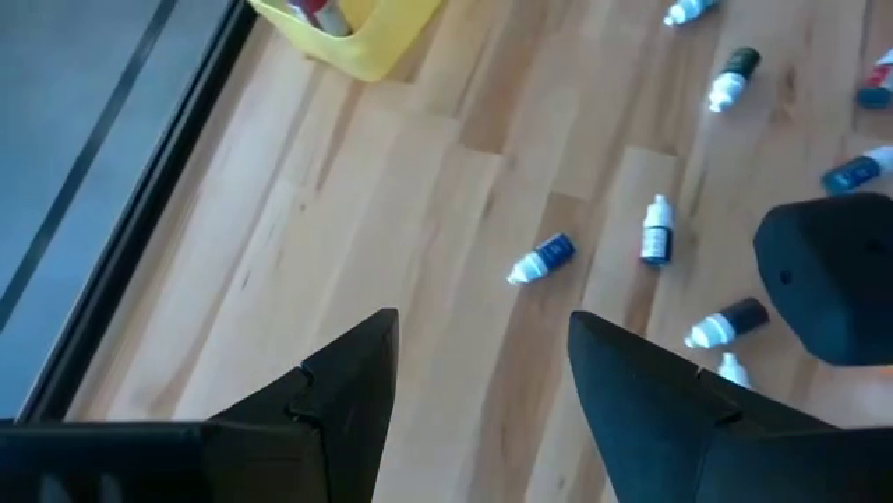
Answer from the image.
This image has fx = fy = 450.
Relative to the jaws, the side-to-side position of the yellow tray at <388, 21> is 6.0 cm to the left.
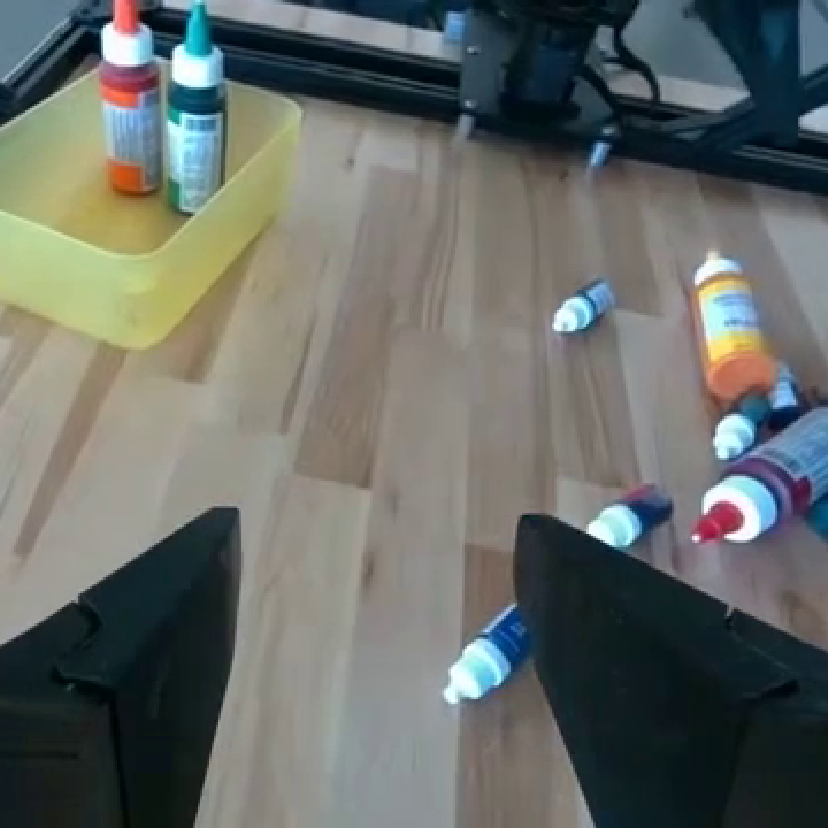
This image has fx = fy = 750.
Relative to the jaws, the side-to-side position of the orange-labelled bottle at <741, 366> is 21.6 cm to the right.
